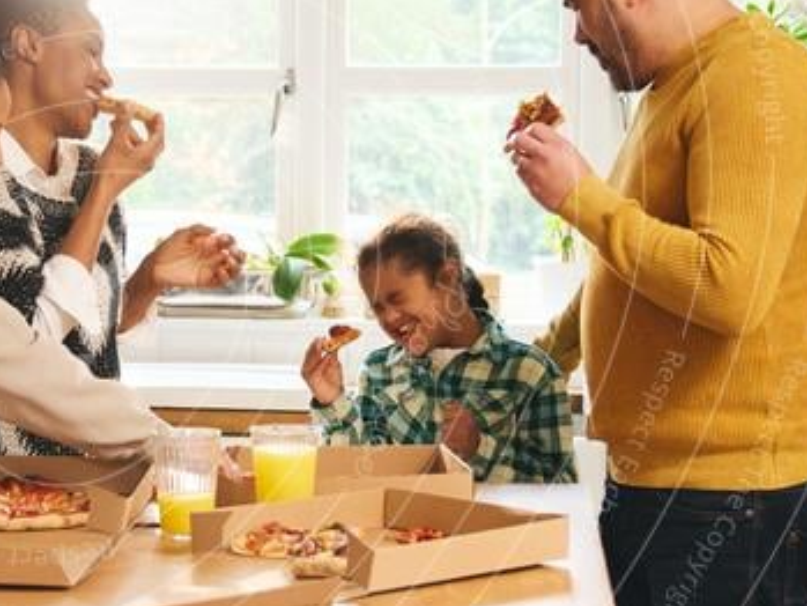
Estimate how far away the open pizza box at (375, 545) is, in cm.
222.9
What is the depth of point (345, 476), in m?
2.51
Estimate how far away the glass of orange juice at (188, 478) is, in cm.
243.0
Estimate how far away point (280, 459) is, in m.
2.43
